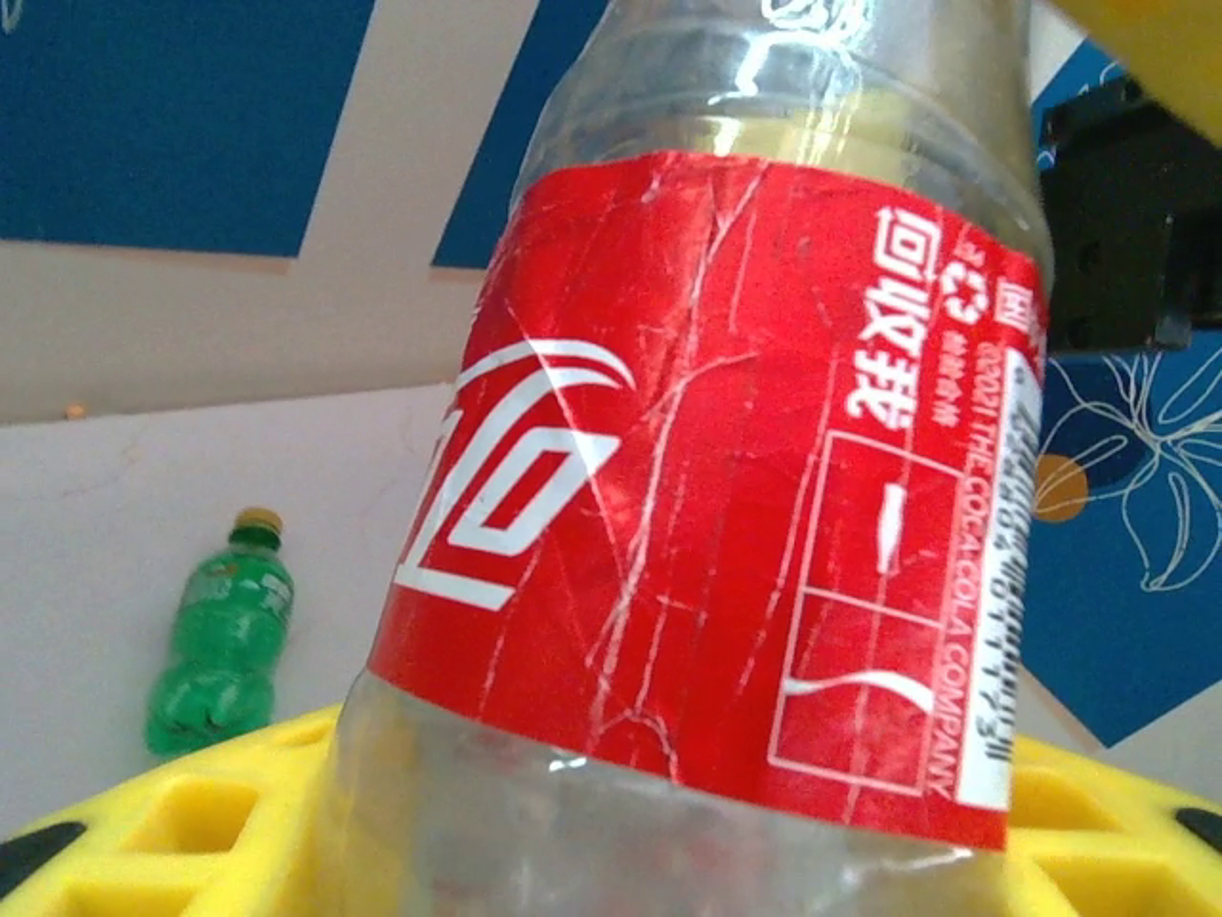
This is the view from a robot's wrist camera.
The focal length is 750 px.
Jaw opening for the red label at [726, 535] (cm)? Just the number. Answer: 5.4
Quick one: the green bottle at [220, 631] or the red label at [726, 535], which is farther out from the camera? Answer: green bottle
